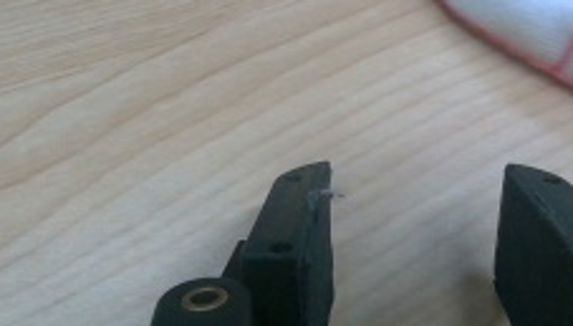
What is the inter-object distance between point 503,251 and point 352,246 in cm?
3.2

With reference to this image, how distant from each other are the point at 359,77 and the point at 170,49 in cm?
4.9

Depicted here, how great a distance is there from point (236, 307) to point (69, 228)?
6.6cm

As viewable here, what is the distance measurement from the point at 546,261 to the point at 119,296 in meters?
0.081

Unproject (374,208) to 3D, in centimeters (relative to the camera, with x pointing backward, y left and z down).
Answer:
(-11.7, -1.9, 1.0)

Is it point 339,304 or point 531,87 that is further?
point 531,87

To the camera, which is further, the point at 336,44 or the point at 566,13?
the point at 336,44

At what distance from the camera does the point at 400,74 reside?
137 mm

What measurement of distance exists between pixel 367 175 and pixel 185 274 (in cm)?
4.4

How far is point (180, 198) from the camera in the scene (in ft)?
0.404

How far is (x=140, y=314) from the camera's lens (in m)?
0.110

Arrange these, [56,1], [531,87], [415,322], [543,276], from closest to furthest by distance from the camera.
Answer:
1. [543,276]
2. [415,322]
3. [531,87]
4. [56,1]

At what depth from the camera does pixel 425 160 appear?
4.84 inches

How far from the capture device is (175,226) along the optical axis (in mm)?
120

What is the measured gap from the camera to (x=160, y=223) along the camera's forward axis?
12.0 cm

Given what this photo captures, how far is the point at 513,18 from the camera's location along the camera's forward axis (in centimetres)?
12.7

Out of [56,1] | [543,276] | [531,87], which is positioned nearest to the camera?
[543,276]

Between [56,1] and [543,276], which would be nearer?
[543,276]

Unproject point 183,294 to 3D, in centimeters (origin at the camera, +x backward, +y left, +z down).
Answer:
(-7.1, 1.3, 1.7)

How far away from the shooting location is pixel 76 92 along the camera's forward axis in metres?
0.141

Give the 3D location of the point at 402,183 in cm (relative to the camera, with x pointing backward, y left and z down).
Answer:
(-12.0, -2.6, 0.4)

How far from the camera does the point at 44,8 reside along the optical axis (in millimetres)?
158

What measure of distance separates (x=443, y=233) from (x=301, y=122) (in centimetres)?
4.2
